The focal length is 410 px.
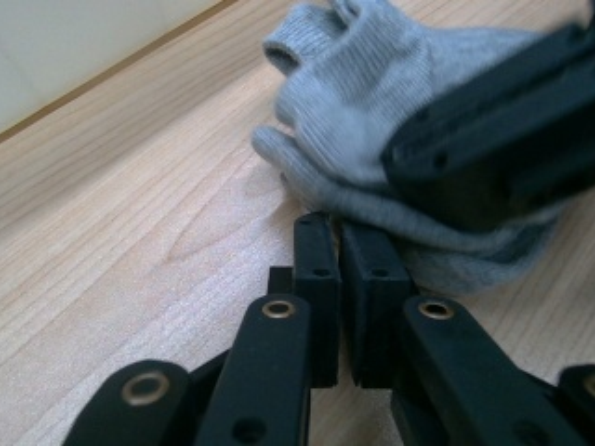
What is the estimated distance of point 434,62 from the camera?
0.313ft

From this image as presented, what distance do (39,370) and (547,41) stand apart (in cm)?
13.5

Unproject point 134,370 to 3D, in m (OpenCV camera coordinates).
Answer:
(-0.023, 0.021, 0.057)

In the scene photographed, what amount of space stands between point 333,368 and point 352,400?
26mm

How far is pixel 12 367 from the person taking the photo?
103mm

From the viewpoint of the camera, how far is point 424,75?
9.4 centimetres

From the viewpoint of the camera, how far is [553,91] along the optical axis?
0.064 meters

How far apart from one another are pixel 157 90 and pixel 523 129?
0.441ft

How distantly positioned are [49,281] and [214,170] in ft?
0.194

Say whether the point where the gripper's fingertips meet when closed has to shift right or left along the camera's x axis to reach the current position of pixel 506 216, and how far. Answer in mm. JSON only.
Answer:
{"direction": "right", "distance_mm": 31}

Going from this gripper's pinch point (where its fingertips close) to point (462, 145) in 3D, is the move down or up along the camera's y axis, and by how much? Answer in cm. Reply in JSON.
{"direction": "up", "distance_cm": 2.0}

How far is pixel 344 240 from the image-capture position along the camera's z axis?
0.085 m

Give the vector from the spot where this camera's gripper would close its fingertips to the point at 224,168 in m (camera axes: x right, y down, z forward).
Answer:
(-0.033, -0.026, 0.021)

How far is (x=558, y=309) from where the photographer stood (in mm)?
105

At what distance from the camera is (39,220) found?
127 millimetres

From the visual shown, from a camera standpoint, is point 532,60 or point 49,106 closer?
point 532,60

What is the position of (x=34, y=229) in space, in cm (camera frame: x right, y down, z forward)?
(-8.2, 0.2, 12.5)

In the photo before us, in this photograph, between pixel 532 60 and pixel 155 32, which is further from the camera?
pixel 155 32

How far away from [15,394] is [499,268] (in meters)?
0.122

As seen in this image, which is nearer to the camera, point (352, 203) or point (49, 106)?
point (352, 203)

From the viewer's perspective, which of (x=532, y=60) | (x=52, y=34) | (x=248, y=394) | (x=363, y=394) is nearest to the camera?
(x=248, y=394)

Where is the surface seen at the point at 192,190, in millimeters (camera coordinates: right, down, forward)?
(-34, -11, 130)

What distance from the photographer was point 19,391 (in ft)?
0.328

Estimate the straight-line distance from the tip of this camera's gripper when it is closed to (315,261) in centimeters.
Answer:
3.7

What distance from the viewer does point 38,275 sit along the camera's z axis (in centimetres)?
11.7

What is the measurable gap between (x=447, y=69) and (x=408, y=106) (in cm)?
1.5

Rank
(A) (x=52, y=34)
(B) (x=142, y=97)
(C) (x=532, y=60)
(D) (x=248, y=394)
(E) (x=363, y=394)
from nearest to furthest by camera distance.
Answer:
(D) (x=248, y=394)
(C) (x=532, y=60)
(E) (x=363, y=394)
(A) (x=52, y=34)
(B) (x=142, y=97)
